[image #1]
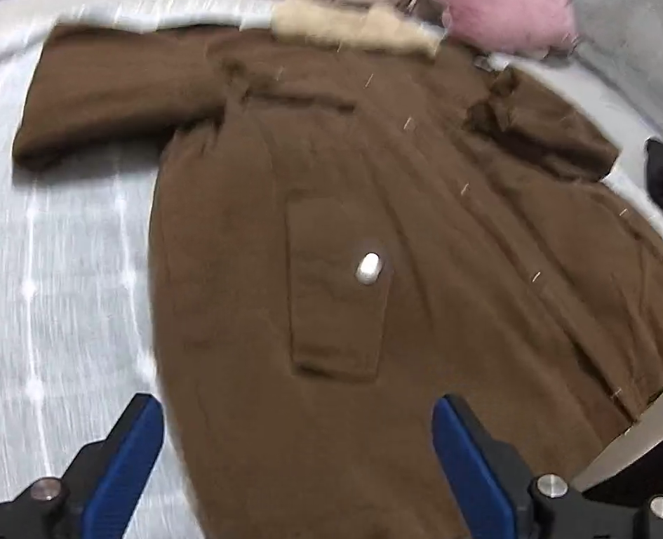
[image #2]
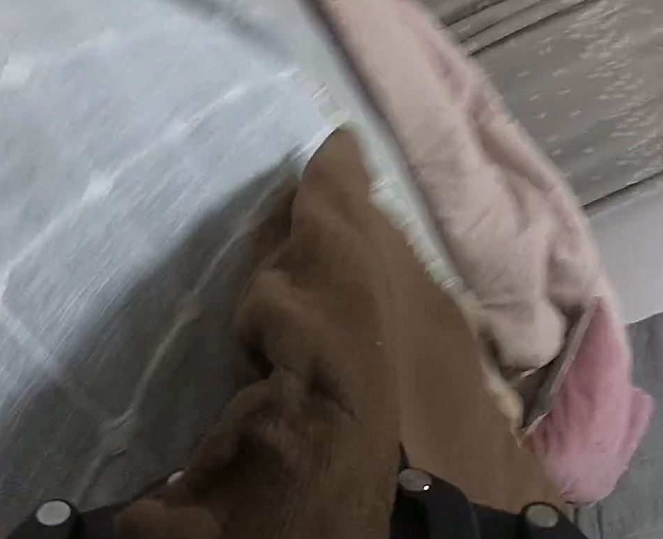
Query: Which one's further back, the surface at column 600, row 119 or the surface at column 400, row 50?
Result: the surface at column 600, row 119
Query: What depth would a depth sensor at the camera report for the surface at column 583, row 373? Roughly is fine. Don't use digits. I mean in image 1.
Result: eleven inches
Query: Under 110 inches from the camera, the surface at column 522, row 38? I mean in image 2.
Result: yes
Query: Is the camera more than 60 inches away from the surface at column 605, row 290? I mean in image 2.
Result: no
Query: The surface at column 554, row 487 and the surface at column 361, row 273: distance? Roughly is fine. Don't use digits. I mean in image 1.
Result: eight inches
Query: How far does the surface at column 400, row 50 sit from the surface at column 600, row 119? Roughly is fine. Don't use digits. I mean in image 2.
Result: seventy-four inches
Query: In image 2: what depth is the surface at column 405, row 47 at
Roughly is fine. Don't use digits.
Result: twenty-seven inches
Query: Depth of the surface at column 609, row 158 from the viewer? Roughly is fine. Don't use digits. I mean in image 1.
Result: nineteen inches
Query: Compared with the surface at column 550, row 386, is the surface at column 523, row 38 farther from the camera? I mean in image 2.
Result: yes
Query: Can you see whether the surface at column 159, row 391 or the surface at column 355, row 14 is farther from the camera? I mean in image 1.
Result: the surface at column 355, row 14
